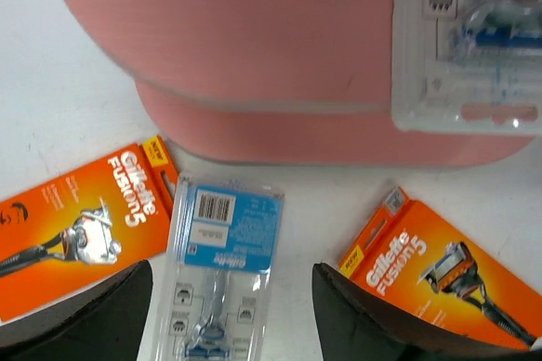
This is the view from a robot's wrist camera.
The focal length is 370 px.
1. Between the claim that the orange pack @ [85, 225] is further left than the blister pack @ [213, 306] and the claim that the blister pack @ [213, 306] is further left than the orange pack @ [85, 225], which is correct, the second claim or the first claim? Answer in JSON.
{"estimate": "the first claim"}
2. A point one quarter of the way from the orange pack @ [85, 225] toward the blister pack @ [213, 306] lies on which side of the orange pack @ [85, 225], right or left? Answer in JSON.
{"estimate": "right"}
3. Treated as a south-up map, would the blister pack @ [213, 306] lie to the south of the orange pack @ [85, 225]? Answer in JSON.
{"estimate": "no"}
